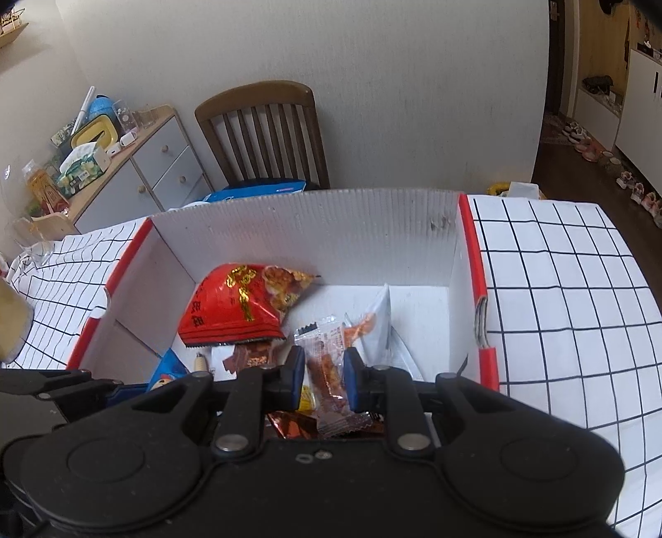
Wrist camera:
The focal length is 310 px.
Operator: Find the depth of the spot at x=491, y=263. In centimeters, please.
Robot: 27cm
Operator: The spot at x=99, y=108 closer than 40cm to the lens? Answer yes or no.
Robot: no
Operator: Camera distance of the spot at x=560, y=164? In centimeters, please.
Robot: 145cm
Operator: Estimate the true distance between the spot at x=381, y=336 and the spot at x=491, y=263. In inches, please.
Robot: 6in
